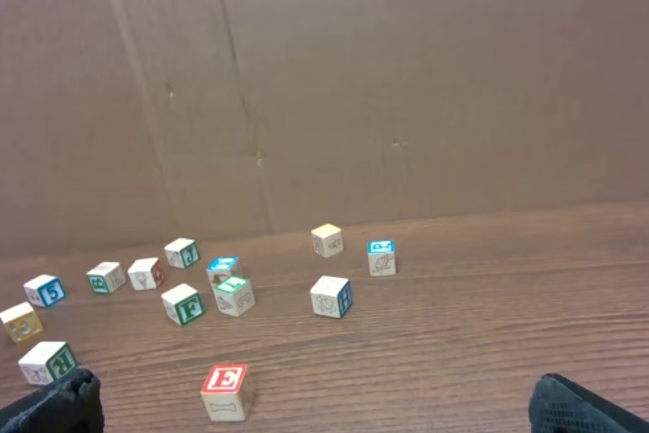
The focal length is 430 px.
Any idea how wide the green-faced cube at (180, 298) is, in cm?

3.7 centimeters wide.

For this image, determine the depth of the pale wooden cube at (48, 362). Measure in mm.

Estimated at 390 millimeters.

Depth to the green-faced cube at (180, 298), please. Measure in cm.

The camera is 45.6 centimeters from the green-faced cube at (180, 298).

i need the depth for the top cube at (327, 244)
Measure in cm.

About 54.7 centimeters from the camera.

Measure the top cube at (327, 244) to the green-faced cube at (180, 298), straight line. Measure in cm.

Approximately 19.0 centimeters.

